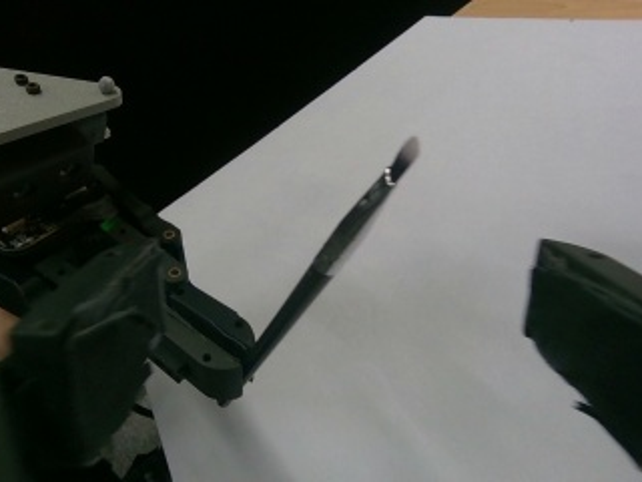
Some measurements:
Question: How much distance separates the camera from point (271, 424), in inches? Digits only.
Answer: 10.1

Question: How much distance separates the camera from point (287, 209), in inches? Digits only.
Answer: 15.7

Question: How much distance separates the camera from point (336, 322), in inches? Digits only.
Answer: 11.4

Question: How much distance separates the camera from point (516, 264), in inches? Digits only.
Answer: 10.4

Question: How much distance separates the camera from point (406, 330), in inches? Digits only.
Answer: 10.4

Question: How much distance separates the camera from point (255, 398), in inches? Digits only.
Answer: 10.8

